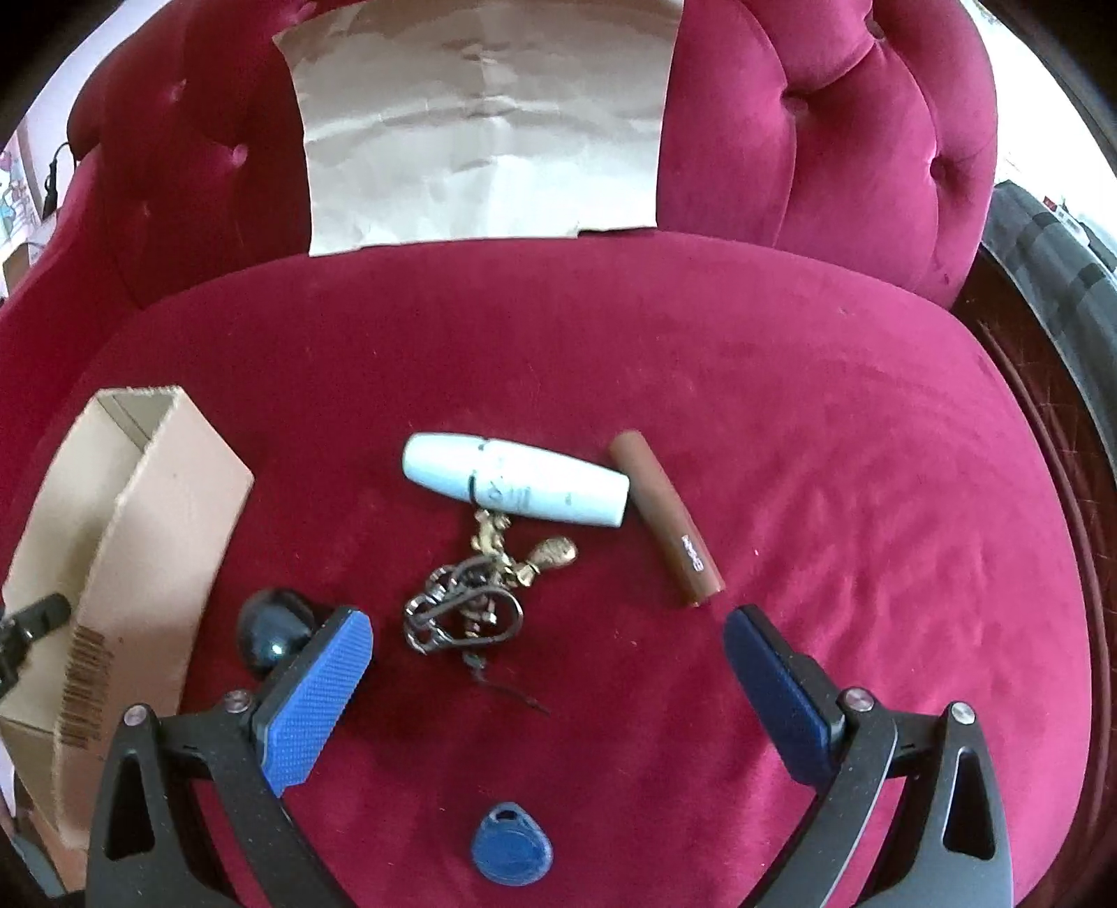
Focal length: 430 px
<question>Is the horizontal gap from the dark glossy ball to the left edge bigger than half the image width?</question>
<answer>no</answer>
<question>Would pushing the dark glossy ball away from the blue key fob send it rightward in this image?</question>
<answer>no</answer>
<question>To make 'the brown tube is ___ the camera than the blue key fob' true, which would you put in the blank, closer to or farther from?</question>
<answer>farther from</answer>
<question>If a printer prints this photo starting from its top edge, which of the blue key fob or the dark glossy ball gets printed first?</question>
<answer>the dark glossy ball</answer>
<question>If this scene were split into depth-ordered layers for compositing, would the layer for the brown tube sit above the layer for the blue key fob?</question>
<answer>no</answer>
